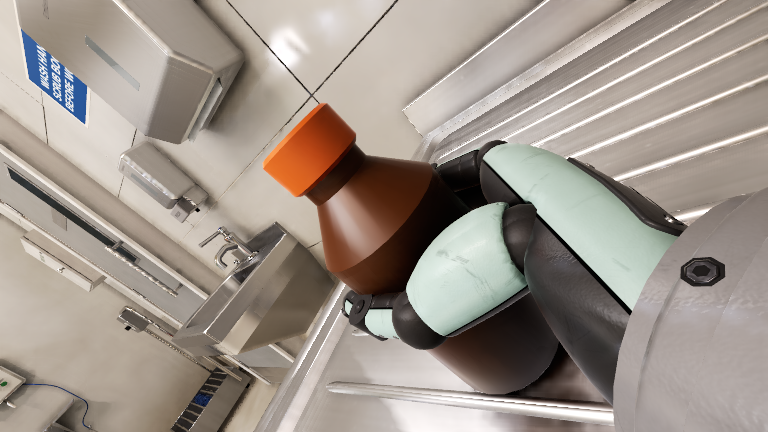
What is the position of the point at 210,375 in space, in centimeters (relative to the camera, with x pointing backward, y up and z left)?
(-267.0, -134.6, 146.4)

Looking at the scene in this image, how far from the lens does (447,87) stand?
1.605 ft

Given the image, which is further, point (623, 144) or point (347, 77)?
point (347, 77)

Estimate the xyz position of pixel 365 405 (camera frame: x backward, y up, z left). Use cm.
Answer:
(-19.9, -11.9, 1.2)

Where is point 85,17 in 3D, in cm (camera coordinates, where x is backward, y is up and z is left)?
(-53.4, 33.5, 50.4)

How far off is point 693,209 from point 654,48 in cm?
20.7

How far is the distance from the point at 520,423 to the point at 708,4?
35.8cm

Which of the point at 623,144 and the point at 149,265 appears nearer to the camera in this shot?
the point at 623,144

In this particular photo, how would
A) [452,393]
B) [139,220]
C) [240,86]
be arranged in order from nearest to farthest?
[452,393]
[240,86]
[139,220]

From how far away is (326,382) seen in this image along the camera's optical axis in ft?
0.801

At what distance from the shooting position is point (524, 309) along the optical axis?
0.128 meters

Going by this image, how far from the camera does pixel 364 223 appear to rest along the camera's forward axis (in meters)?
0.107

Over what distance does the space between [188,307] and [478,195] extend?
1.978m

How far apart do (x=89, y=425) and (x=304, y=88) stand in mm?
3134

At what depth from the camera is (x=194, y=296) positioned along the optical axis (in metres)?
1.520

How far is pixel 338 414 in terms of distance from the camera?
0.209m

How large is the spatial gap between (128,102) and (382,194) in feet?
2.571

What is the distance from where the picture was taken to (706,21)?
0.804ft

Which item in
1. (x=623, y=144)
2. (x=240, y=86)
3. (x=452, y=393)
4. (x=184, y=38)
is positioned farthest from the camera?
(x=240, y=86)

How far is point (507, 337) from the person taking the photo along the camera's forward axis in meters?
0.124

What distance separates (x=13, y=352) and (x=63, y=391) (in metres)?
0.414

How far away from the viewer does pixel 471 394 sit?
0.152m
